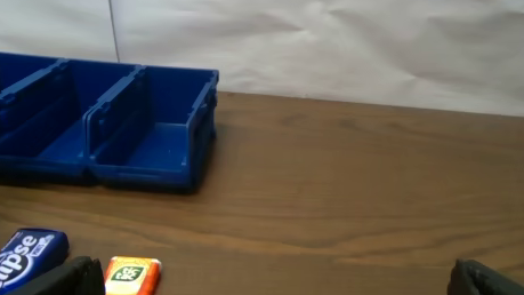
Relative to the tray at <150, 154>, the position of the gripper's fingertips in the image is lower.
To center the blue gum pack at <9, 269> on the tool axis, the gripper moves 0.190 m left and 0.123 m down.
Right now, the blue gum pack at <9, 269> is 0.251 m from the gripper tips.
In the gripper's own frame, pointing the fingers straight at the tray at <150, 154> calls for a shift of 0.156 m left and 0.140 m down.
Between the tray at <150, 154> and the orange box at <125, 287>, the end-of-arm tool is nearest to the orange box.
